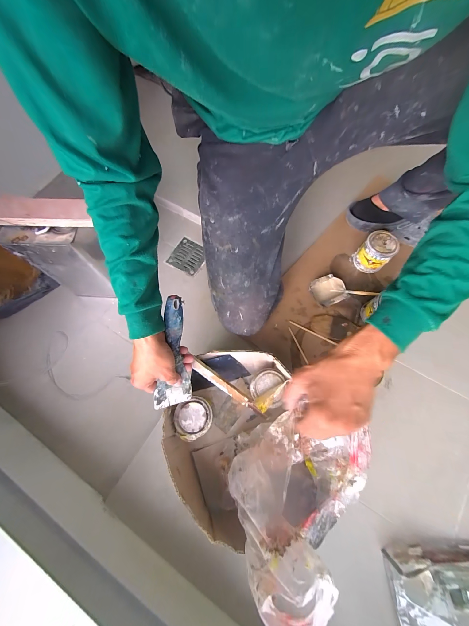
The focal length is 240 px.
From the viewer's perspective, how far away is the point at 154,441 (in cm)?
53.7

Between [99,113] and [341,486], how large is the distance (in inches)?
21.20

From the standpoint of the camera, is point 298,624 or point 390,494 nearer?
point 298,624

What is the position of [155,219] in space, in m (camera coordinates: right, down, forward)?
(-0.122, -0.145, 0.367)

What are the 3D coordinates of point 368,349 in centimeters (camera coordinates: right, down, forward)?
(14.4, 3.9, 25.7)

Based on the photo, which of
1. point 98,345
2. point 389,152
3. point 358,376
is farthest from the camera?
point 389,152

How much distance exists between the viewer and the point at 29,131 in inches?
36.38

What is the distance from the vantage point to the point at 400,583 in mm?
411

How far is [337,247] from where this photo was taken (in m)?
0.68

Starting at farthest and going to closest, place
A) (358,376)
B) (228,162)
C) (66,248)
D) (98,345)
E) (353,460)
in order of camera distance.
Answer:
1. (98,345)
2. (66,248)
3. (228,162)
4. (353,460)
5. (358,376)

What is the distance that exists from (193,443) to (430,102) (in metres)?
0.69

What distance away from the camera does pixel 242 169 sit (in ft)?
1.33

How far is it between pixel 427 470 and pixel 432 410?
123 millimetres

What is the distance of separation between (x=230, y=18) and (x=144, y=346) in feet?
1.15

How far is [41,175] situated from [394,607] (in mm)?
1564

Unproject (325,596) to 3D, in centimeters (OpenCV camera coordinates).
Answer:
(9.1, 28.2, 23.6)

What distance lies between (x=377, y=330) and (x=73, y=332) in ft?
2.31

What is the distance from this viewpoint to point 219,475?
1.647 ft

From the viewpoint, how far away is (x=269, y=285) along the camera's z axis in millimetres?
487

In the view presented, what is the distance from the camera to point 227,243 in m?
0.42

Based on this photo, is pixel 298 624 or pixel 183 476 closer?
pixel 298 624

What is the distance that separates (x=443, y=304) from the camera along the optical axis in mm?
239

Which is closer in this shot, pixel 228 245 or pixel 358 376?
pixel 358 376
